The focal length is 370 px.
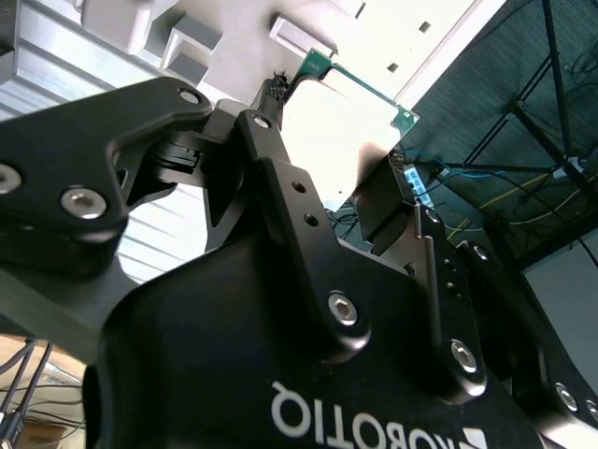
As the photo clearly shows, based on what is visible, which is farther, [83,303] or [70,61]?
[70,61]

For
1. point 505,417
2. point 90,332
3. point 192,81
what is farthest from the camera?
point 192,81

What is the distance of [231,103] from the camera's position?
0.426 ft

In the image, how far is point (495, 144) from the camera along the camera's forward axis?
1.267 metres

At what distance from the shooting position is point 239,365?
61 mm

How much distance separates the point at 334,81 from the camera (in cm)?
13.5

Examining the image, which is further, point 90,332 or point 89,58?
point 89,58

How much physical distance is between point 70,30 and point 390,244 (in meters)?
0.346

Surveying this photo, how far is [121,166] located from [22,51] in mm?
354

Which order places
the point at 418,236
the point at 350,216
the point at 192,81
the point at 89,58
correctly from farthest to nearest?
the point at 350,216, the point at 89,58, the point at 192,81, the point at 418,236

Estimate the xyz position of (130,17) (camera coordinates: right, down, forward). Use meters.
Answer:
(-0.082, -0.101, 0.179)

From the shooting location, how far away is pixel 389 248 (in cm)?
13.2

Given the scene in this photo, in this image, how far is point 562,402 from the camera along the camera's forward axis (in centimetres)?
8.8

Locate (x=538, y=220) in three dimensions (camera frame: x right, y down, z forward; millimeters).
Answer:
(961, -12, 1458)

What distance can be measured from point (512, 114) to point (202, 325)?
1380 mm

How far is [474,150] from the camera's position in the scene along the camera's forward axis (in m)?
1.292

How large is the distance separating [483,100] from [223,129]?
1.282 meters

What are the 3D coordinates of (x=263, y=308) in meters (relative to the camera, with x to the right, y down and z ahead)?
(-0.006, 0.016, 0.072)

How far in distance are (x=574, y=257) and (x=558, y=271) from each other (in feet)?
0.218

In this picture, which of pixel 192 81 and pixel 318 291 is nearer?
pixel 318 291

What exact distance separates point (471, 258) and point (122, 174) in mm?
110

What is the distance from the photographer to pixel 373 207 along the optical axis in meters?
0.151

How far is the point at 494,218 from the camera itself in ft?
4.793
